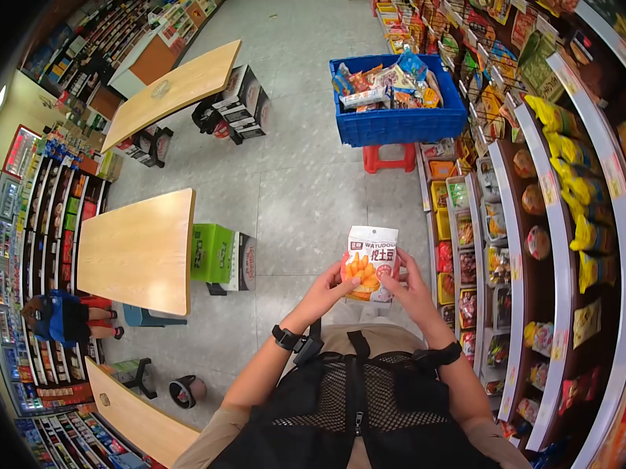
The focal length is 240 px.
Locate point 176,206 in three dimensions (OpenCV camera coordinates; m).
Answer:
(-0.671, -0.141, 1.046)

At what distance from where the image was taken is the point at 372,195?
1618 mm

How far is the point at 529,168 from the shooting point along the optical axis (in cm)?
46.7

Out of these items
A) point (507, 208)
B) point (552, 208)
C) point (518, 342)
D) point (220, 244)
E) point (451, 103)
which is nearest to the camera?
point (552, 208)

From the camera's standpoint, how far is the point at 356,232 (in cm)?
45.4

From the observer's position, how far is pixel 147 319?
1459mm

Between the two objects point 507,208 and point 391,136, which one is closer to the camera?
point 507,208

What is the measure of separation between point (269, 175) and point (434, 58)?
1.416 meters

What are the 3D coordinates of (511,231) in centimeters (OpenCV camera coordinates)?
(55.8, -1.2, 51.2)

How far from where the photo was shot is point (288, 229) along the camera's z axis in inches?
68.21

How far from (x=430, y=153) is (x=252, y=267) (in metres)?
1.398

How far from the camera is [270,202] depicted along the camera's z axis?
71.11 inches

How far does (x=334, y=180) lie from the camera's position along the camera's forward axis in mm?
1698

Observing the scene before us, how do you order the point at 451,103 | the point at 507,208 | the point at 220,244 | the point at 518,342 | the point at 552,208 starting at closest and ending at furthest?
1. the point at 552,208
2. the point at 518,342
3. the point at 507,208
4. the point at 451,103
5. the point at 220,244

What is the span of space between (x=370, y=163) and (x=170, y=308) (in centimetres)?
147.1

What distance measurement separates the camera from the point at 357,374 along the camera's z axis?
0.327m

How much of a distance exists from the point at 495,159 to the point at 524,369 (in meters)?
0.644

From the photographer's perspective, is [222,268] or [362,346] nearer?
[362,346]

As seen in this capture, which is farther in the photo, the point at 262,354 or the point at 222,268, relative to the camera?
the point at 222,268

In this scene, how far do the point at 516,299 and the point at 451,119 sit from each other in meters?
0.821

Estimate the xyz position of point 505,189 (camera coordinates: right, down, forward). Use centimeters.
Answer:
(55.9, -13.8, 53.1)

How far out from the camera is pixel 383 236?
435 millimetres

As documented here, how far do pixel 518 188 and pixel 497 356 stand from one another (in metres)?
0.571
